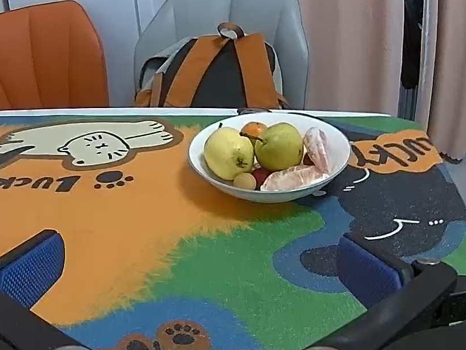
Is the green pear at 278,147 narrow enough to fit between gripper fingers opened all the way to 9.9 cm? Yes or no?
Yes
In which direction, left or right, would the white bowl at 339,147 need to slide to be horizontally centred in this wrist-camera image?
Left
